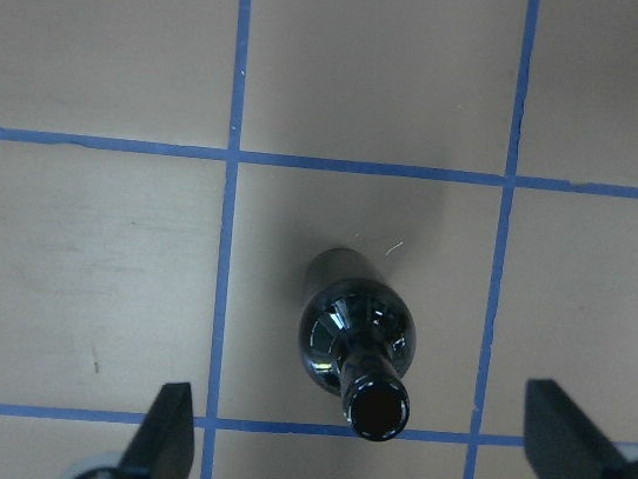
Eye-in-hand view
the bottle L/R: right
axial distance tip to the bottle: 14.6 cm
